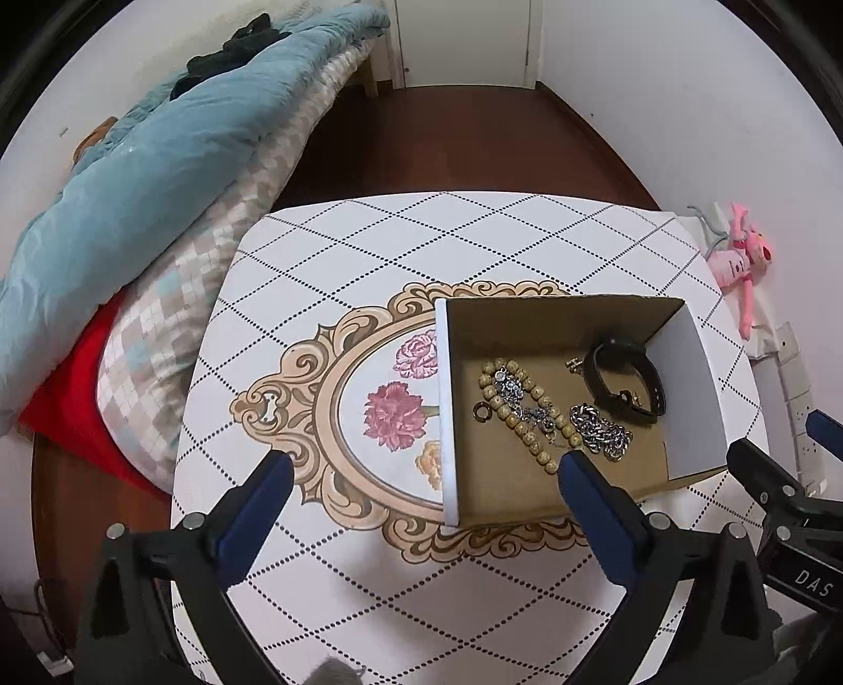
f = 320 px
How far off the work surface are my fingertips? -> 80 mm
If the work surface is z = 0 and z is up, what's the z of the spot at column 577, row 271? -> 0 mm
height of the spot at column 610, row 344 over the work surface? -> 31 mm
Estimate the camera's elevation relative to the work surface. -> 213 mm
